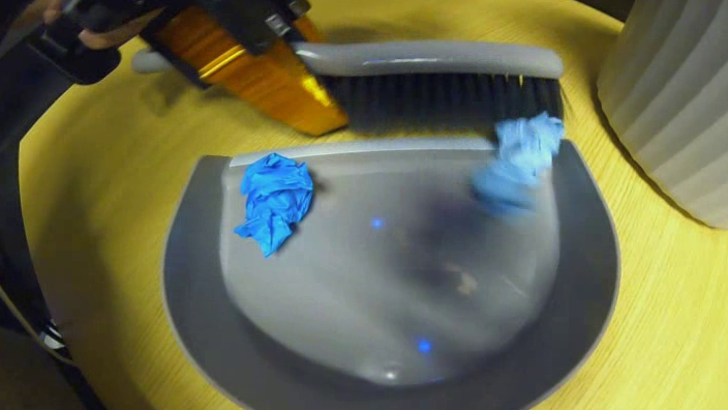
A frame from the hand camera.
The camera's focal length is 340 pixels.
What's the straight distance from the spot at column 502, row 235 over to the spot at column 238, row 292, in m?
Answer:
Roughly 0.155 m.
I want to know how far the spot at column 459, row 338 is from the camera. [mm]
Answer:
Roughly 150 mm.
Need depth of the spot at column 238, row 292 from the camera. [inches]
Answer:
Roughly 6.9 in.
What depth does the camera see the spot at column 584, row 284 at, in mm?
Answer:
Roughly 132 mm.
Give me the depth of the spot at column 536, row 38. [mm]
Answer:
Roughly 295 mm.
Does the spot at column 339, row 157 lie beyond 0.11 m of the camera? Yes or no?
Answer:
Yes.
